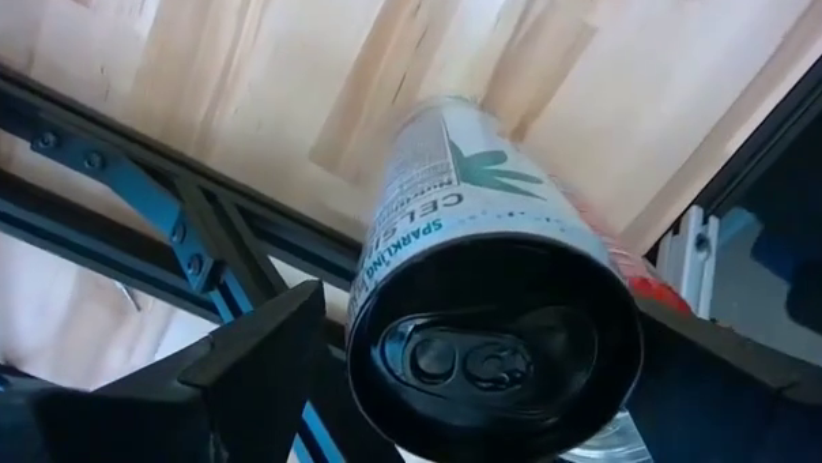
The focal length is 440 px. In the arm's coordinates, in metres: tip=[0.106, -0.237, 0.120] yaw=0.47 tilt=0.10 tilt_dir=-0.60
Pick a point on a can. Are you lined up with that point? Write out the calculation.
Can: pixel (496, 342)
Where the gripper would land: (460, 299)
Offset right in the image: about 0.003 m
Offset up in the image: about 0.006 m (as if seen from straight overhead; perspective puts the point's pixel below the landing spot)
Image right, in the arm's axes = (cos(yaw), sin(yaw)) = (cos(0.47), sin(0.47)) = (0.892, 0.453)
Image up, in the arm's axes = (-sin(yaw), cos(yaw)) = (-0.453, 0.892)
Move = offset right * image right + offset up * image up = 0.003 * (0.892, 0.453) + 0.006 * (-0.453, 0.892) = (0.000, 0.007) m
Target = tip + move = (0.106, -0.237) + (0.000, 0.007) = (0.106, -0.230) m
Length of the move = sqrt(0.000^2 + 0.007^2) = 0.007 m
Lined up (within 0.02 m)? 0.007 < 0.02, so yes
